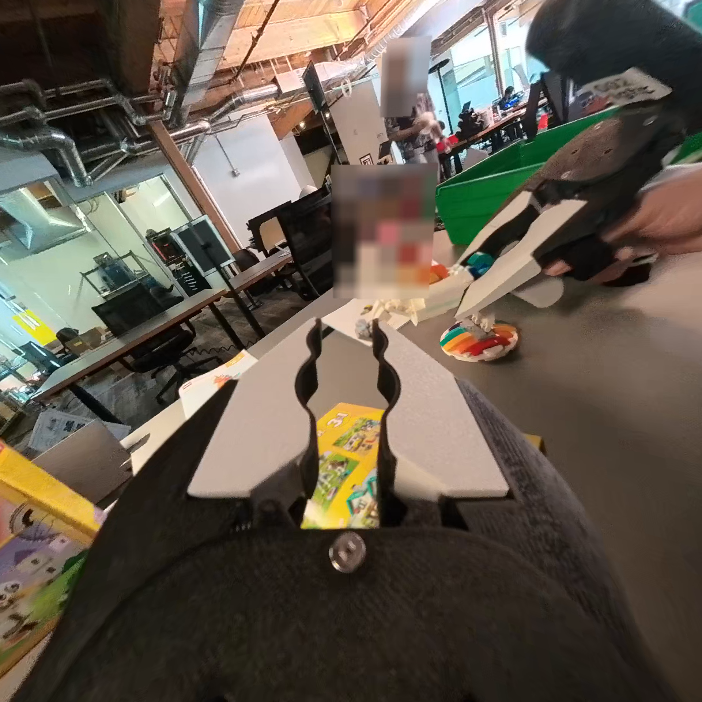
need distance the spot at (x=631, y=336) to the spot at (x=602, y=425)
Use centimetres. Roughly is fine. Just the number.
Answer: 9
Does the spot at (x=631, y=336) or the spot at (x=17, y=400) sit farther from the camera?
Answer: spot at (x=17, y=400)
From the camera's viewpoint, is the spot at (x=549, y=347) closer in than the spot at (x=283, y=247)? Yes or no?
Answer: yes
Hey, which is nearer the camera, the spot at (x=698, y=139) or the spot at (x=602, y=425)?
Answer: spot at (x=602, y=425)
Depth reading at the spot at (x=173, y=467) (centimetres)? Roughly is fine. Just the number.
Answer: 7
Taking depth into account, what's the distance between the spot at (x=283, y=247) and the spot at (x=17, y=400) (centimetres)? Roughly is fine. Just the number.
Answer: 501
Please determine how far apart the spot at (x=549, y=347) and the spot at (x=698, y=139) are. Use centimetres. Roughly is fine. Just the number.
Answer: 36
